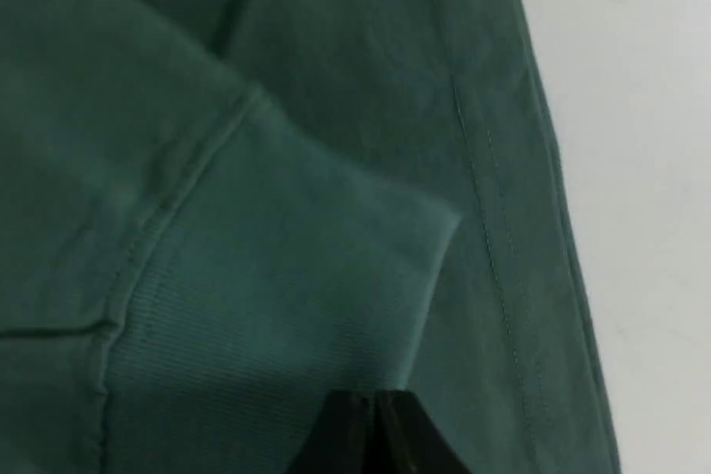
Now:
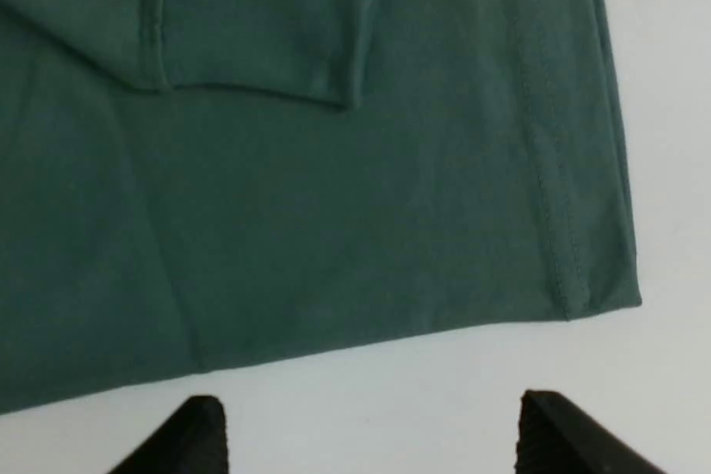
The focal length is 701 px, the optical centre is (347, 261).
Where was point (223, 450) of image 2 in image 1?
on the gripper
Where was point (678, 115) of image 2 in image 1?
[666, 435]
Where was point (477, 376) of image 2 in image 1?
out of view
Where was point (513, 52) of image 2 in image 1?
[515, 386]
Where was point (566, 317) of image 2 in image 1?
out of view
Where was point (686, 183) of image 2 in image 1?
out of view
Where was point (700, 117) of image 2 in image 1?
[686, 437]
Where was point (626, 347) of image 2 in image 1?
out of view
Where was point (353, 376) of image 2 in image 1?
out of view
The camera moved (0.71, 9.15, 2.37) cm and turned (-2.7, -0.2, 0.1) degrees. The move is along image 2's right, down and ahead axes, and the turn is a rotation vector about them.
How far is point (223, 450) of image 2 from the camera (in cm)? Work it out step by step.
In image 1: it moves with the camera, so can't triangulate
Depth ≈ 11.6 cm
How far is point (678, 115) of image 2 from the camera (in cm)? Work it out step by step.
In image 1: (666, 435)
Lens distortion: small
With the camera's turn undone = (666, 435) rotated by (2.7, 0.2, -0.1) degrees = (666, 400)
Disparity in y = 400 - 115 = 285 px
Pixels from centre = 400 - 261 = 139 px
Depth = (focal length × move down - pixels from centre × move ahead) / disparity = (701 × 9.15 - 139 × 2.37) / 285 = (6414.15 - 329.43) / 285 = 6084.72 / 285 = 21.3 cm
